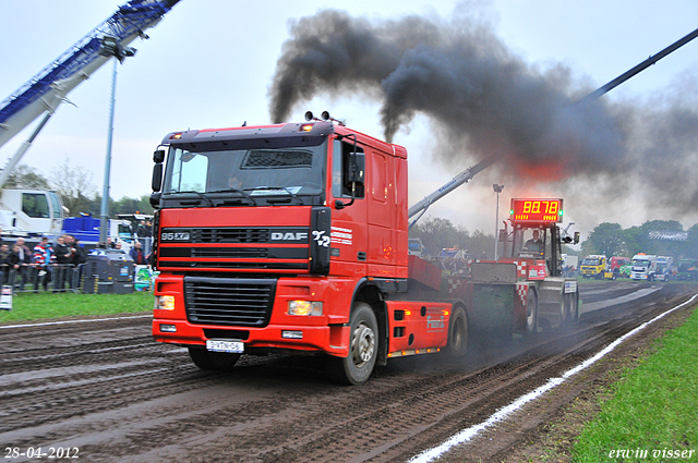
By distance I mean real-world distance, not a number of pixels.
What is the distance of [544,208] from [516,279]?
4.47 metres

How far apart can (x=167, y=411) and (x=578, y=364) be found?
23.1 feet

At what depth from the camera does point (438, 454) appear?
4.88 m

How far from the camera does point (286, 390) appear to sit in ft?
23.6

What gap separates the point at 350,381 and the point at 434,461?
9.31ft

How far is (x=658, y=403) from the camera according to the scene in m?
6.93

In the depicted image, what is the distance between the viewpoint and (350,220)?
7320mm

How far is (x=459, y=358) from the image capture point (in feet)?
34.6

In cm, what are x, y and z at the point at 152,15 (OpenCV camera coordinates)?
(-701, -769, 2144)

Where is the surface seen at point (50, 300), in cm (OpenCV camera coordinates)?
(-822, 189, 1659)

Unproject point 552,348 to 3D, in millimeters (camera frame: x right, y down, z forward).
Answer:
(4145, 2378, 12266)

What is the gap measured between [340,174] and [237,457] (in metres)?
3.60

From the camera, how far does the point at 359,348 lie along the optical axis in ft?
24.8

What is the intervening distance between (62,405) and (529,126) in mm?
16405

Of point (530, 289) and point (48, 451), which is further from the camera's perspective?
point (530, 289)

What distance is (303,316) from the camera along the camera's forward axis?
22.2 feet

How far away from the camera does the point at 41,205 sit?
24.2m

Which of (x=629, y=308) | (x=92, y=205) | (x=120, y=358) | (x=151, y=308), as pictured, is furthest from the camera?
(x=92, y=205)

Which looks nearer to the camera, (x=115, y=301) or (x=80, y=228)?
(x=115, y=301)

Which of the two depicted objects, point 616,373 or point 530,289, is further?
point 530,289

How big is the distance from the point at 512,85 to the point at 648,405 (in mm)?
13122

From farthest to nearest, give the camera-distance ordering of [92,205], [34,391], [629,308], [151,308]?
[92,205] → [629,308] → [151,308] → [34,391]

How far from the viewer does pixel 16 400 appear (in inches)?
240
